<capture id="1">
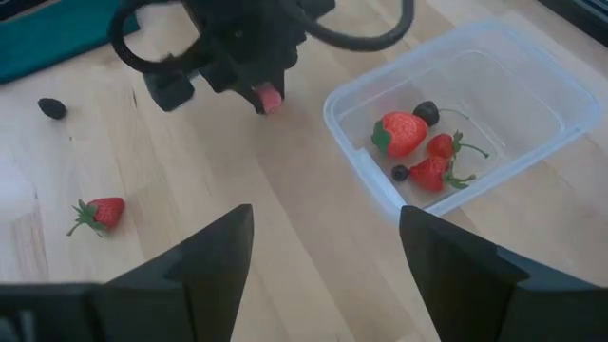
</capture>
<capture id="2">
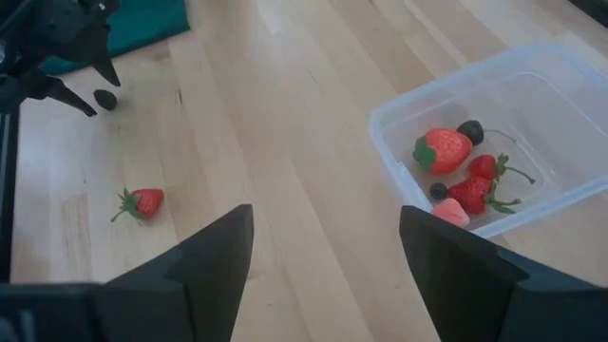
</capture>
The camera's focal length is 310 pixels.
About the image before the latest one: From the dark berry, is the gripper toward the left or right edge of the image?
Right
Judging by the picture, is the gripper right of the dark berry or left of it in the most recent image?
Left
